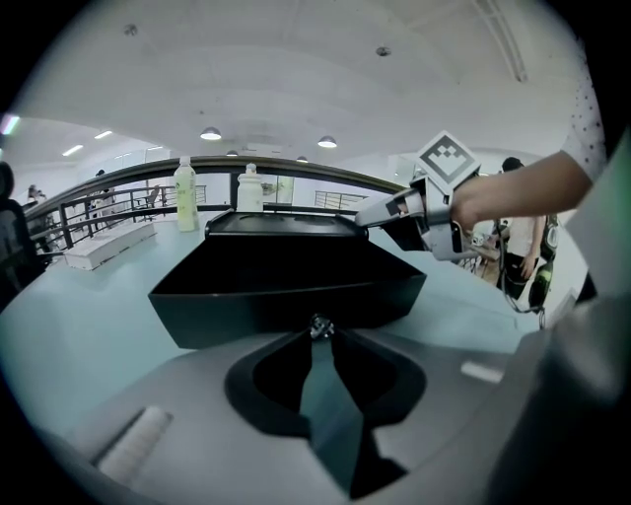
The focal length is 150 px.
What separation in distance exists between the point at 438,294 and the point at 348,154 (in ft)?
18.636

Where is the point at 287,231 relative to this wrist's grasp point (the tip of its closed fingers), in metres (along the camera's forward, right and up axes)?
(0.096, -0.051, 0.082)

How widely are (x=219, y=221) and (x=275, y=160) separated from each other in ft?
1.807

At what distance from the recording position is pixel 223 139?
12.881ft

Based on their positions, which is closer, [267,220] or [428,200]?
[428,200]

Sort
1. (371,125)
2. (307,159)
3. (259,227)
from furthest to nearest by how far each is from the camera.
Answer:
(307,159), (371,125), (259,227)

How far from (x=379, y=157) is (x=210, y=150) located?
5887mm

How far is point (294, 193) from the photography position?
671.0cm

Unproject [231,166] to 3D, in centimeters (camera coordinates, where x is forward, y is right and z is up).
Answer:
(55.0, -38.6, 38.0)

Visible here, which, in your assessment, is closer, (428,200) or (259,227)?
(428,200)

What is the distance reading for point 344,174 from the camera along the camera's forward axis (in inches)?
29.67

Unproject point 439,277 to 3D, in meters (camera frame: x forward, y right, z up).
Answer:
(0.296, 0.291, -0.063)

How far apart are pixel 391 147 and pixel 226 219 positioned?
179.22 inches

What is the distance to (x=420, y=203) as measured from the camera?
0.167 meters

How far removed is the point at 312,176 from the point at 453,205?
696 millimetres

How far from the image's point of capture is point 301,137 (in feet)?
14.606

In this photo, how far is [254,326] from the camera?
0.389 ft

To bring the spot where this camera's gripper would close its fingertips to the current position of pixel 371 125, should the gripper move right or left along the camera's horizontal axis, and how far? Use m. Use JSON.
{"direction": "right", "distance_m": 1.506}

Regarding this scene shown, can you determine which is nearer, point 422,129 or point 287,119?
point 422,129

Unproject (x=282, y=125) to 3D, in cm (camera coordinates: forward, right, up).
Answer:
(382.5, -113.8, 402.1)

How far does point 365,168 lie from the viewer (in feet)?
14.156

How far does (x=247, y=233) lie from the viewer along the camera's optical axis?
18.7 centimetres

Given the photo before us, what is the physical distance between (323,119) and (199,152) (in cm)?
452.0

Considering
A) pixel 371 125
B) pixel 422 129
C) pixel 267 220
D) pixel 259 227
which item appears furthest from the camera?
pixel 371 125

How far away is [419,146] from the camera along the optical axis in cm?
257.4

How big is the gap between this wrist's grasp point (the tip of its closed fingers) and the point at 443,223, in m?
0.172
